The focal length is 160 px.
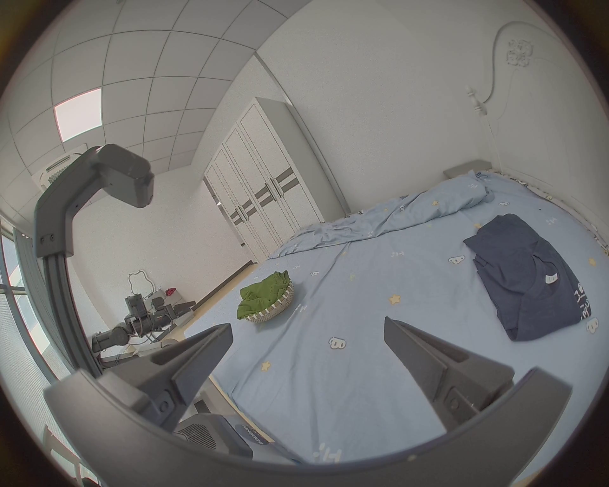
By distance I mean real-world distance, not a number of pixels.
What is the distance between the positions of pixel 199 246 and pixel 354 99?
3707 mm

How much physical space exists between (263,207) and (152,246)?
2.570m

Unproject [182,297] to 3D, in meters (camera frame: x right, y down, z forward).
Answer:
(-2.385, 1.033, 2.698)

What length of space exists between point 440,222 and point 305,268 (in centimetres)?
71.9

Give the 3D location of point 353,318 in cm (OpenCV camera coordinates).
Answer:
(14.1, 21.0, 43.7)

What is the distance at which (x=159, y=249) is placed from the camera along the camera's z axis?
2.601 metres

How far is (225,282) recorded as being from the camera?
3445 millimetres

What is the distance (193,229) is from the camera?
10.472 ft

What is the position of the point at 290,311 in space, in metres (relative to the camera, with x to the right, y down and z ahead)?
(-0.052, 0.260, 0.610)

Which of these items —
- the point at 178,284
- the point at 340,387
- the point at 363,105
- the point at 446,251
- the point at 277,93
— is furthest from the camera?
the point at 178,284

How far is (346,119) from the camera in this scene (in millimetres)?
1448

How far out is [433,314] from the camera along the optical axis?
0.304 meters

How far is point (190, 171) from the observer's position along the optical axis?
3299 millimetres

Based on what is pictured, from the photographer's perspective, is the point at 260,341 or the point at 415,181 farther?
the point at 415,181

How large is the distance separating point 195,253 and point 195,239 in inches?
11.53

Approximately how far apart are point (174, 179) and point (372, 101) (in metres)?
4.069

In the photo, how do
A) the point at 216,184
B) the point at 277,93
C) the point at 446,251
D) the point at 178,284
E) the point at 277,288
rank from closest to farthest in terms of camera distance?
the point at 446,251, the point at 277,288, the point at 277,93, the point at 216,184, the point at 178,284

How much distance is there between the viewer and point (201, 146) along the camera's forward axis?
9.295ft

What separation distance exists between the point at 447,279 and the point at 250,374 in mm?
624

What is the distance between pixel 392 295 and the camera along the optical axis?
0.432 metres

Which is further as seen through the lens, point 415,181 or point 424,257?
point 415,181

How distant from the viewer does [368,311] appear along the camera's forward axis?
1.412ft
